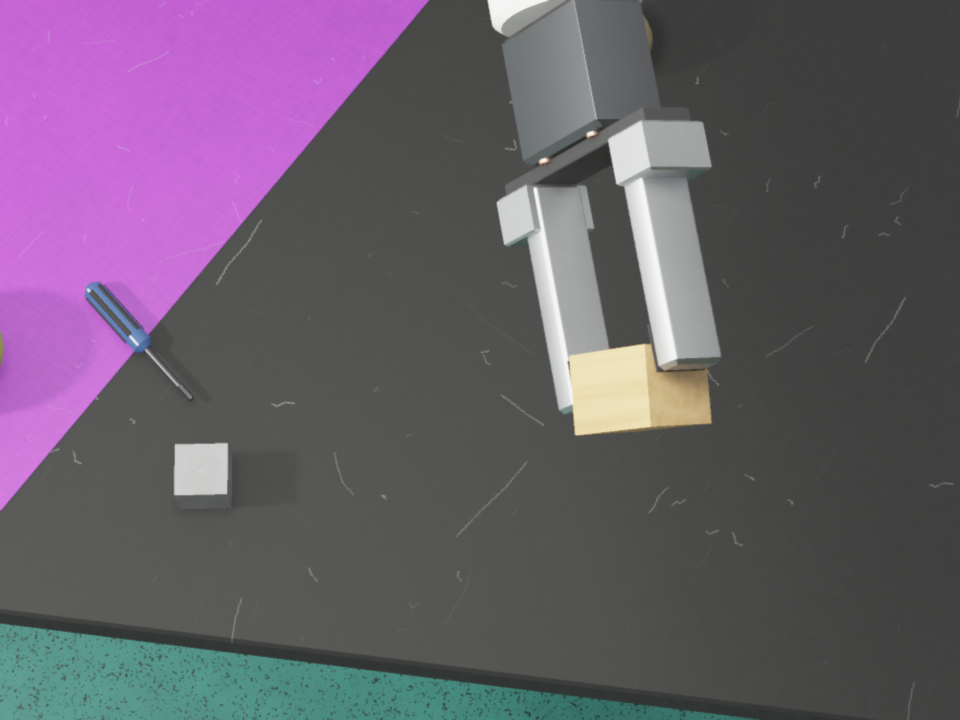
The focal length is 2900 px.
Query: In this photo, does the block at (634, 393) lie less than 2 meters from the point the shot was taken from?
Result: Yes.
Query: what depth is the spot at (700, 383) at
Report lengths in meters. Use a full sentence.
Result: The spot at (700, 383) sits 1.14 meters from the camera.
Query: How far would I have to move to get from the cube at (203, 476) to the spot at (111, 299) in a straight line, in meters? Use a full sentence.
Result: The distance of the cube at (203, 476) from the spot at (111, 299) is about 0.12 meters.
Query: Let me know the depth of the cube at (203, 476). Report lengths in meters. Use a full sentence.
Result: The distance between the camera and the cube at (203, 476) comes out to 1.49 meters.
Query: Quick one: depth of the spot at (90, 298), in meters? Use a full sentence.
Result: The spot at (90, 298) is at a depth of 1.54 meters.
